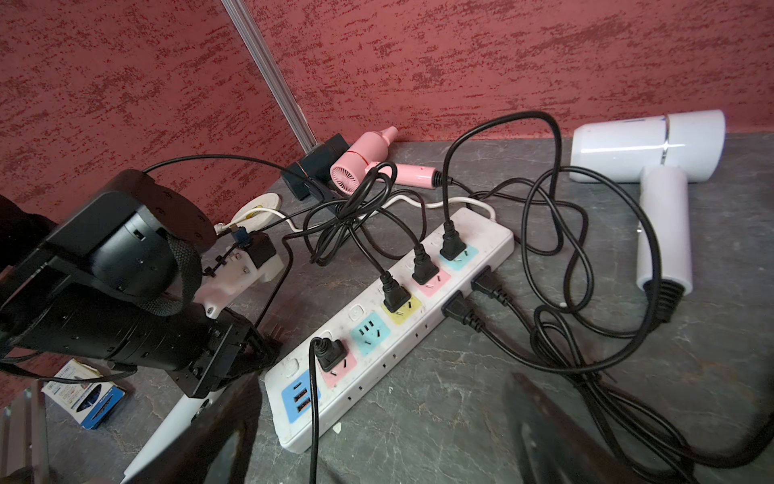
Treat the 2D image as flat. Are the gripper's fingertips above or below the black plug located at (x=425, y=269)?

below

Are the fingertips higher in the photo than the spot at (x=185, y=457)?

yes

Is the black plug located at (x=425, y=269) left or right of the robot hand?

right

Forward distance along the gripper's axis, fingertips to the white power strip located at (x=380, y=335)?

141 millimetres

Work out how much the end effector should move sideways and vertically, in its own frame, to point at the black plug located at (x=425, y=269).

right by 45 millimetres, down by 71 millimetres

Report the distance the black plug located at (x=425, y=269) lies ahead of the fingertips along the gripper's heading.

184 millimetres

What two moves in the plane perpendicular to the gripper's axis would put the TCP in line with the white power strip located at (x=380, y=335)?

left by 3 millimetres, down by 116 millimetres

